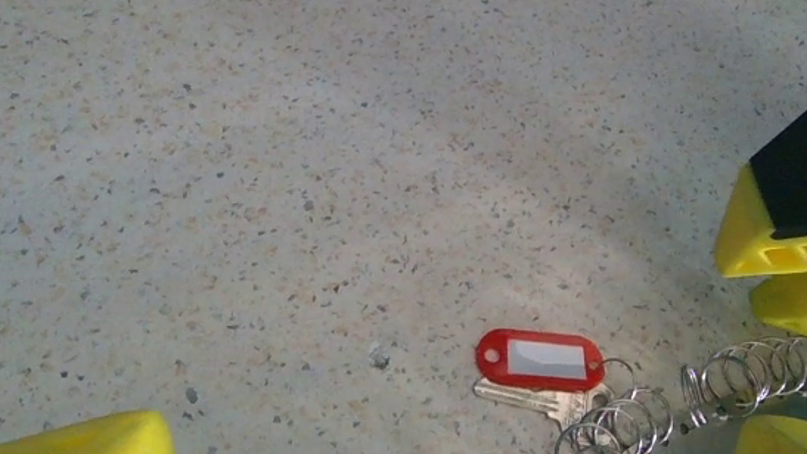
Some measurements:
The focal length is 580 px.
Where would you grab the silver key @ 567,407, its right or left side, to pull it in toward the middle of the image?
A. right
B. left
B
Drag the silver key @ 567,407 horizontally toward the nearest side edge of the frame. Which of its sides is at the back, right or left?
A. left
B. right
A
